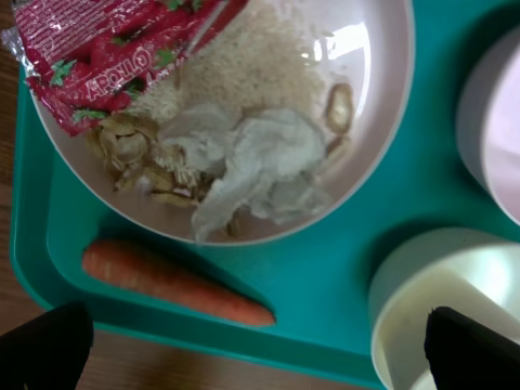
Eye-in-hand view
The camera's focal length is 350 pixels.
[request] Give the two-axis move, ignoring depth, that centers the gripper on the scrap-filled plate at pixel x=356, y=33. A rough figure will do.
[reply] 2 inches to the right and 3 inches up
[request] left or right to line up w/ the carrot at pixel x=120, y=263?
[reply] Left
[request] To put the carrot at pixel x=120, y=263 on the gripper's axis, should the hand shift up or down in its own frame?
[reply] Down
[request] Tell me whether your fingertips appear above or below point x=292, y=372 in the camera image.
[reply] Above
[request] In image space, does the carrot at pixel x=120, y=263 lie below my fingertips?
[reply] No
